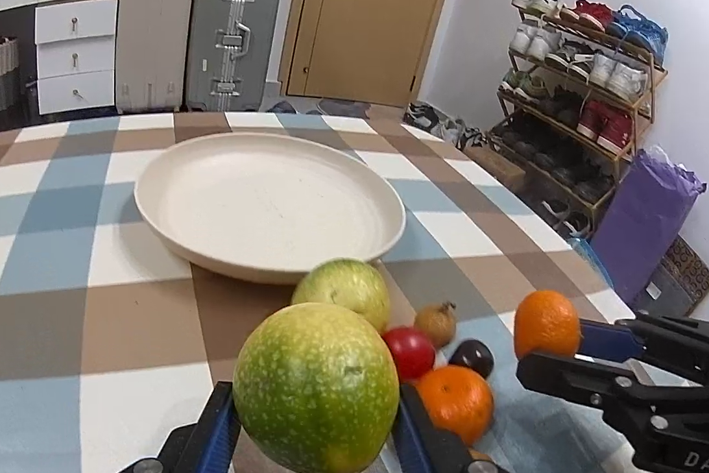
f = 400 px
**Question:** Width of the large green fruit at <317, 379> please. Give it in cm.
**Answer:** 4.5 cm.

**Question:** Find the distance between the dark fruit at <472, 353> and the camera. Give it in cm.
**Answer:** 19.7 cm.

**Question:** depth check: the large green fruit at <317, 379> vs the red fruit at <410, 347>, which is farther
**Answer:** The red fruit.

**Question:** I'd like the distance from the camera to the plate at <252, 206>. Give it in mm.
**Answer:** 298 mm.

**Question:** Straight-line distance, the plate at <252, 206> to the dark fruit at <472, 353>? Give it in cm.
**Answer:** 19.1 cm.

